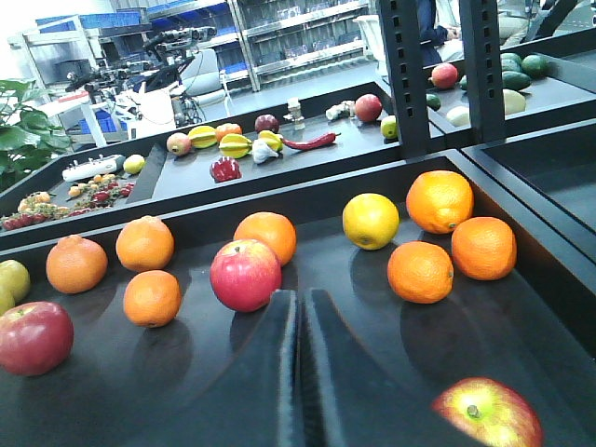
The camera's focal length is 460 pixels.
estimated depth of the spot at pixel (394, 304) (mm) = 569
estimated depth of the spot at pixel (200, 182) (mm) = 1235
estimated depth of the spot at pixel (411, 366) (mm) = 471
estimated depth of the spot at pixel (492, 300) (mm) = 531
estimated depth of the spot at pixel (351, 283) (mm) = 636
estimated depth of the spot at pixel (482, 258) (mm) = 537
